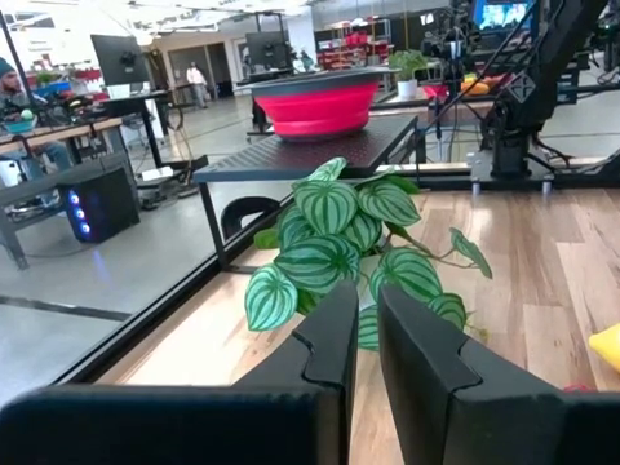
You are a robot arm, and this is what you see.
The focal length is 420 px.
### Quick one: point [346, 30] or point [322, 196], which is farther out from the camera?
point [346, 30]

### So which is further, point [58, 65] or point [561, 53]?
point [58, 65]

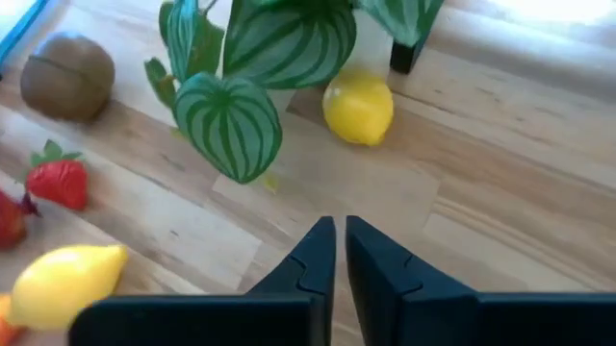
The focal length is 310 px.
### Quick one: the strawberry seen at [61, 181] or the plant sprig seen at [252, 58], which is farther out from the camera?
strawberry

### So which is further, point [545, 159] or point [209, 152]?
point [545, 159]

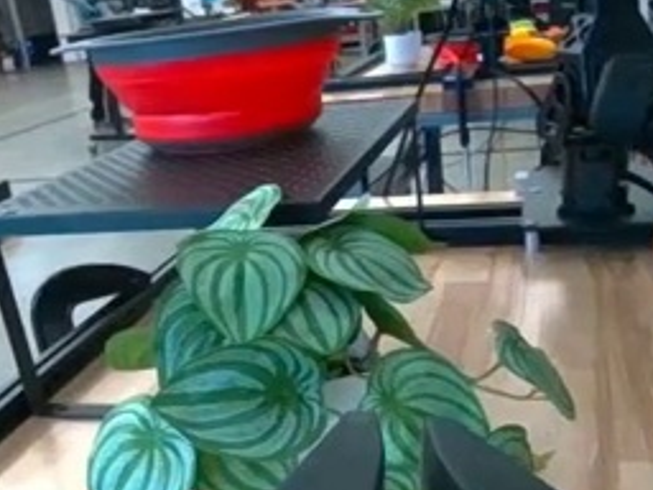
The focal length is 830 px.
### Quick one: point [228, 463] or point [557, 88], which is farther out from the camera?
point [557, 88]

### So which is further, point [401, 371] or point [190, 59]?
point [190, 59]

